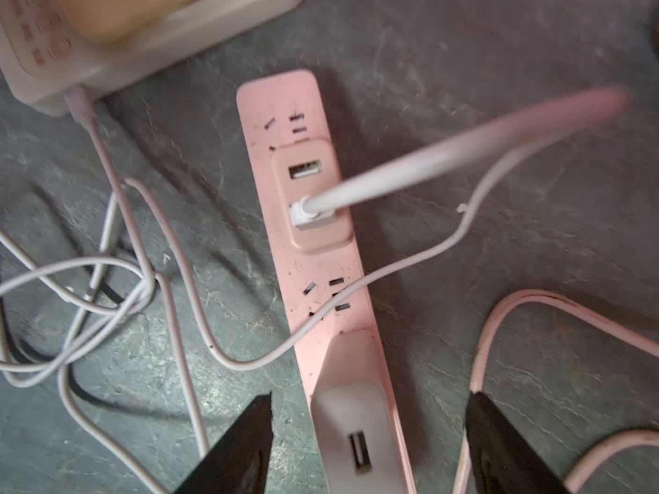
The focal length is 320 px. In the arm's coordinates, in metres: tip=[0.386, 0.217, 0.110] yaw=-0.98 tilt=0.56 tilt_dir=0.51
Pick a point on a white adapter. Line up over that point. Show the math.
White adapter: pixel (354, 448)
Spot straight below the gripper: (365, 403)
Gap right in the image ≈ -0.004 m
Gap up in the image ≈ -0.014 m
Image right, in the arm's axes = (cos(yaw), sin(yaw)) = (cos(-0.98), sin(-0.98)) = (0.557, -0.830)
Image up, in the arm's axes = (-sin(yaw), cos(yaw)) = (0.830, 0.557)
Move = gap right × image right + gap up × image up = -0.004 × (0.557, -0.830) + (-0.014) × (0.830, 0.557) = (-0.014, -0.004) m
Target = tip + move = (0.386, 0.217) + (-0.014, -0.004) = (0.372, 0.213) m
Length of the move = √((-0.014)² + (-0.004)²) = 0.015 m
Lined up before the move (within 0.02 m)? 0.015 < 0.02, so yes
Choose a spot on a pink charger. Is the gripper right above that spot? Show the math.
Pink charger: pixel (325, 236)
Spot straight below the gripper: (365, 403)
Gap right in the image ≈ -0.015 m
Gap up in the image ≈ 0.053 m
Image right, in the arm's axes = (cos(yaw), sin(yaw)) = (cos(-0.98), sin(-0.98)) = (0.557, -0.830)
Image up, in the arm's axes = (-sin(yaw), cos(yaw)) = (0.830, 0.557)
Move = gap right × image right + gap up × image up = -0.015 × (0.557, -0.830) + 0.053 × (0.830, 0.557) = (0.036, 0.042) m
Target = tip + move = (0.386, 0.217) + (0.036, 0.042) = (0.422, 0.259) m
Length of the move = √(0.036² + 0.042²) = 0.055 m
Lined up (within 0.02 m)? 0.055 ≥ 0.02, so no
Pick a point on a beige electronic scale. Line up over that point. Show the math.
Beige electronic scale: pixel (212, 16)
Spot straight below the gripper: (365, 403)
Gap right in the image ≈ -0.084 m
Gap up in the image ≈ 0.173 m
Image right, in the arm's axes = (cos(yaw), sin(yaw)) = (cos(-0.98), sin(-0.98)) = (0.557, -0.830)
Image up, in the arm's axes = (-sin(yaw), cos(yaw)) = (0.830, 0.557)
Move = gap right × image right + gap up × image up = -0.084 × (0.557, -0.830) + 0.173 × (0.830, 0.557) = (0.097, 0.166) m
Target = tip + move = (0.386, 0.217) + (0.097, 0.166) = (0.483, 0.383) m
Length of the move = √(0.097² + 0.166²) = 0.192 m
Lined up before the move (within 0.02 m)? 0.192 ≥ 0.02, so no
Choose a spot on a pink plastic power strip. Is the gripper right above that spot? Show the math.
Pink plastic power strip: pixel (291, 103)
Spot straight below the gripper: (365, 403)
Gap right in the image ≈ -0.037 m
Gap up in the image ≈ 0.124 m
Image right, in the arm's axes = (cos(yaw), sin(yaw)) = (cos(-0.98), sin(-0.98)) = (0.557, -0.830)
Image up, in the arm's axes = (-sin(yaw), cos(yaw)) = (0.830, 0.557)
Move = gap right × image right + gap up × image up = -0.037 × (0.557, -0.830) + 0.124 × (0.830, 0.557) = (0.082, 0.100) m
Target = tip + move = (0.386, 0.217) + (0.082, 0.100) = (0.468, 0.317) m
Length of the move = √(0.082² + 0.100²) = 0.129 m
Lined up (within 0.02 m)? 0.129 ≥ 0.02, so no
